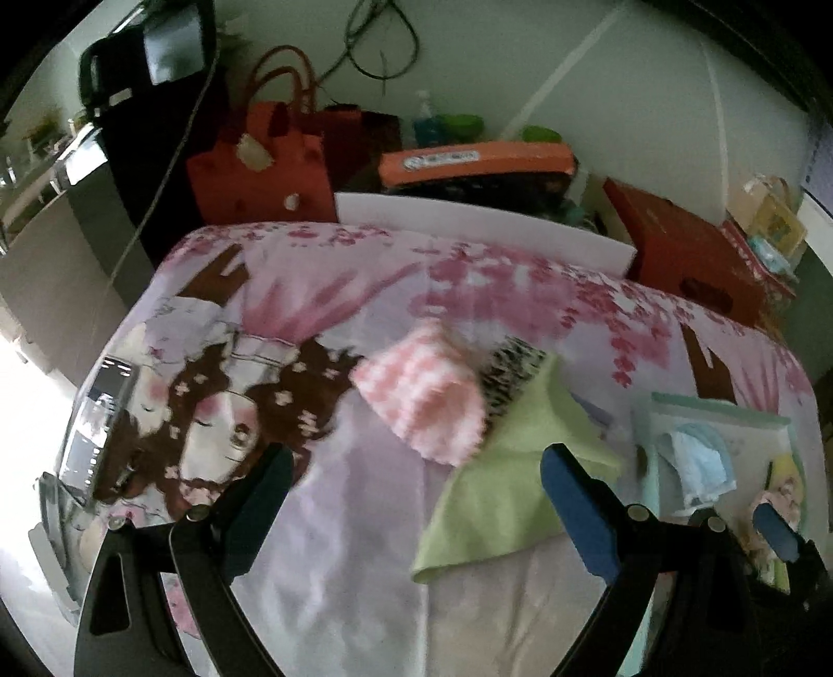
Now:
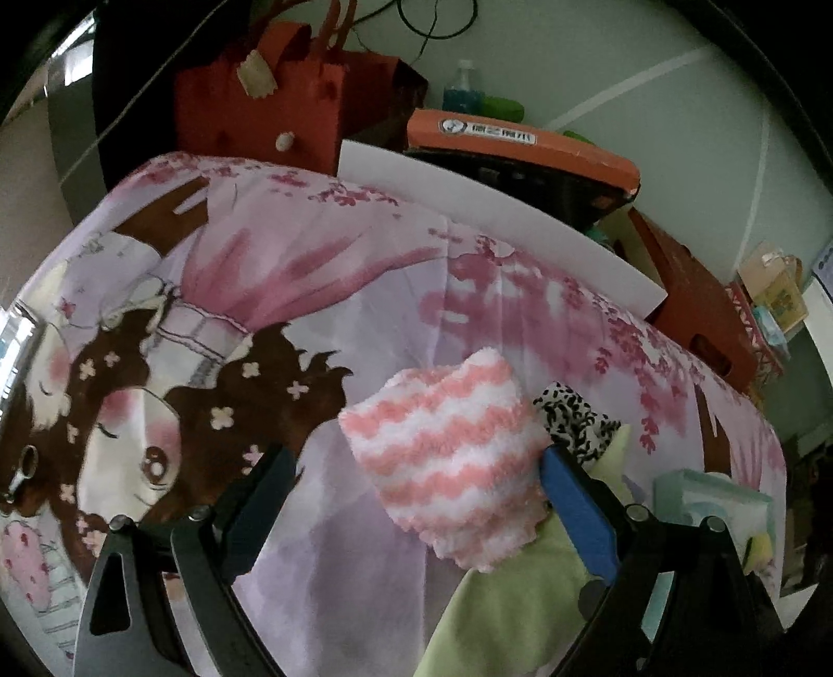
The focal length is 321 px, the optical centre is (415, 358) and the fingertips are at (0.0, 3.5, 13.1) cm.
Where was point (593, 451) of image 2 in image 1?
[526, 374]
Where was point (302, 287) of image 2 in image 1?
[326, 310]
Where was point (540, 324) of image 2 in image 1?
[508, 300]
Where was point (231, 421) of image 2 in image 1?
[291, 398]
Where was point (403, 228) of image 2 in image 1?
[394, 252]
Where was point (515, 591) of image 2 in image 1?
[489, 492]
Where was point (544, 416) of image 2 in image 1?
[494, 360]
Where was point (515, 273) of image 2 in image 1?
[485, 265]
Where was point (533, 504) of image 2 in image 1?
[478, 417]
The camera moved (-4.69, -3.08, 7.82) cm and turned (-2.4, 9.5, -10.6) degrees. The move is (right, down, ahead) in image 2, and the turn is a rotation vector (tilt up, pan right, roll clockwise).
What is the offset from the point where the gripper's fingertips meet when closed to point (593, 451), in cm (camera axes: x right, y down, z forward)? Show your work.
Same point in image 1: (526, 374)
Lens distortion: too large to triangulate
Estimated depth ≈ 12.6 cm
Right of the camera ≈ 8.2 cm
Down from the camera ≈ 4.2 cm
From the fingertips = (right, down, depth) - fingertips = (8.2, 4.2, 12.6) - (0.0, 3.5, 13.1) = (8.2, 0.7, -0.5) cm
If I closed now, would that point be between the fingertips? no
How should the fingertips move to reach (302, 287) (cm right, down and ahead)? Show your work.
Same point in image 1: (326, 310)
Lens distortion: too large to triangulate
Estimated depth ≈ 19.3 cm
Right of the camera ≈ -7.2 cm
Down from the camera ≈ -4.5 cm
From the fingertips = (right, down, depth) - fingertips = (-7.2, -4.5, 19.3) - (0.0, 3.5, 13.1) = (-7.2, -8.0, 6.2) cm
If I closed now, would that point be between the fingertips? no
